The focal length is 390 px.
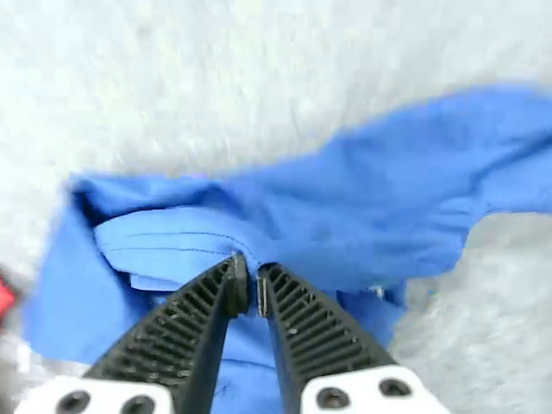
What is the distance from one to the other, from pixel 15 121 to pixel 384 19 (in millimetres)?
288

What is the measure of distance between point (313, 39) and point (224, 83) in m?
0.077

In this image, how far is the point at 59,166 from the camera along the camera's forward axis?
28.2 cm

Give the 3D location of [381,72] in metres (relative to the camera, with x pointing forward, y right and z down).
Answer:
(0.305, 0.090, -0.100)

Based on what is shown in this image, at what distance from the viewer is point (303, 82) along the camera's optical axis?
301mm

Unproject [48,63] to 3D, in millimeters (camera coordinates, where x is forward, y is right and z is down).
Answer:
(293, -162, -103)

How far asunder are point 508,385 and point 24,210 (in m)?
0.364

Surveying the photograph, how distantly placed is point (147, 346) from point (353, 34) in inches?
11.35

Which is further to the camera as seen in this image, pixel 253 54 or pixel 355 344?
pixel 253 54

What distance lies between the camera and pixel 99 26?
29.9 centimetres

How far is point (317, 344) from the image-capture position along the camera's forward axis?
0.090 metres

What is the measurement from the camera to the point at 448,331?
28.2 cm

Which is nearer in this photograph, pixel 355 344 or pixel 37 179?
pixel 355 344

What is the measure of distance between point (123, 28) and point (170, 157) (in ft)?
0.351

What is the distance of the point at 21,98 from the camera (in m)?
0.289

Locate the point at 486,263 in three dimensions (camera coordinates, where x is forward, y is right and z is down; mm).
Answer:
(290, 162, 46)

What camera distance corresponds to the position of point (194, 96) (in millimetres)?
296

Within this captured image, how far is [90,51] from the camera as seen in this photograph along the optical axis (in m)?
0.296

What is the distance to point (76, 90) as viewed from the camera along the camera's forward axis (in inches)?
11.51

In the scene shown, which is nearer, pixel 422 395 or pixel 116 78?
pixel 422 395

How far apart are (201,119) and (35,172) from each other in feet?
0.405
